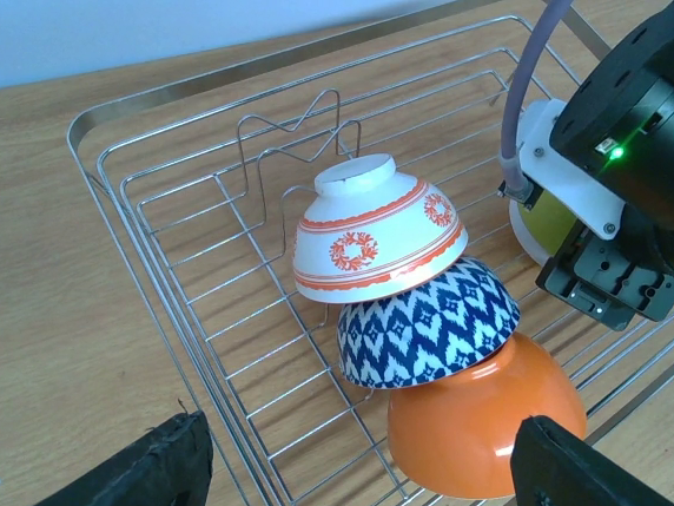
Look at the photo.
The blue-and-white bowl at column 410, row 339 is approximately 0.047 meters in width.
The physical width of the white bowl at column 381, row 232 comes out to 0.092 meters.
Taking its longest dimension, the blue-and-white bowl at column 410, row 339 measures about 0.104 meters.
